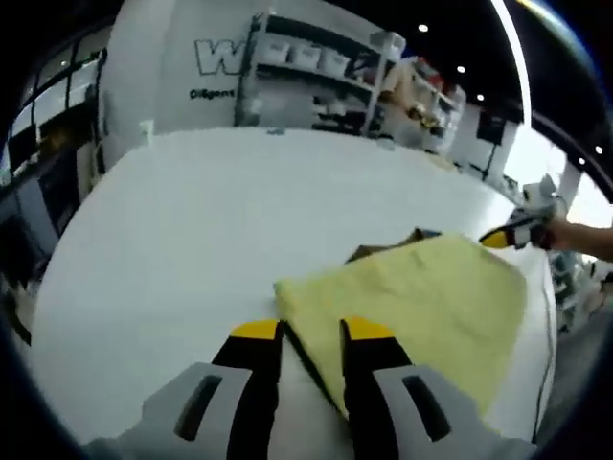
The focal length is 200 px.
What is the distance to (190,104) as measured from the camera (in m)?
1.703

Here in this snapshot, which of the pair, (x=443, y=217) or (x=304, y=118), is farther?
(x=304, y=118)

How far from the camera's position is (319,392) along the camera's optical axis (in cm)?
10.7

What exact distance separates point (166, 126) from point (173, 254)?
8.058ft

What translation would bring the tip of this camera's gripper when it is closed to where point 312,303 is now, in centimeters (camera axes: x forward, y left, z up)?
(3.1, -0.4, -0.8)

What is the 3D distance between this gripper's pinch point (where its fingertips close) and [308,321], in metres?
0.025

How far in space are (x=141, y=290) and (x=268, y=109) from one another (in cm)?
174.3

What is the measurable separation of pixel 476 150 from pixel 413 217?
196.13 inches

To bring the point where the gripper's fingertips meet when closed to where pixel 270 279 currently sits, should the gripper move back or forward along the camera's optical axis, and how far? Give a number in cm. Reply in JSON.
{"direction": "forward", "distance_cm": 5.7}

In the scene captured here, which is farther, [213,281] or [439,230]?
[439,230]

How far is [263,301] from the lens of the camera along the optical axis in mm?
161

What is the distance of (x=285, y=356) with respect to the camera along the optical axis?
12.6 centimetres

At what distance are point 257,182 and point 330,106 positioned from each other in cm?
245.6

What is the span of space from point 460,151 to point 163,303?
5.459 metres

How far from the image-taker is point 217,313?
5.55 inches

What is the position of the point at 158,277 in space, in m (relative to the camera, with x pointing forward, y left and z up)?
(0.149, 0.143, -0.044)

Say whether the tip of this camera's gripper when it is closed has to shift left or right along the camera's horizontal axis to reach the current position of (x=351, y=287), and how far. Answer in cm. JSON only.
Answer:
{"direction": "right", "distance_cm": 4.0}

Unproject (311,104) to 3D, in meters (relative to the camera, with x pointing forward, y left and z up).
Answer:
(1.586, -0.009, 1.124)

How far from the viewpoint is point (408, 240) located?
271 millimetres

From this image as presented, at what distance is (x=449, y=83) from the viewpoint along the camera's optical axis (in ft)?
8.866

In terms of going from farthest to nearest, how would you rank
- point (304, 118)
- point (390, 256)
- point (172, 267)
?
point (304, 118)
point (390, 256)
point (172, 267)

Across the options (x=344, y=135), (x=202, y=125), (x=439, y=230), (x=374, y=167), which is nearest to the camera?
(x=439, y=230)

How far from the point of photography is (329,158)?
0.546m

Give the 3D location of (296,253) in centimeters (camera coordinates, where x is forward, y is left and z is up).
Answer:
(21.7, 1.5, -2.5)

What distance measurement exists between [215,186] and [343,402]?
328 mm

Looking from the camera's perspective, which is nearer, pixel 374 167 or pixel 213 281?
pixel 213 281

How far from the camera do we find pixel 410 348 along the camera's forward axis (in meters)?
0.136
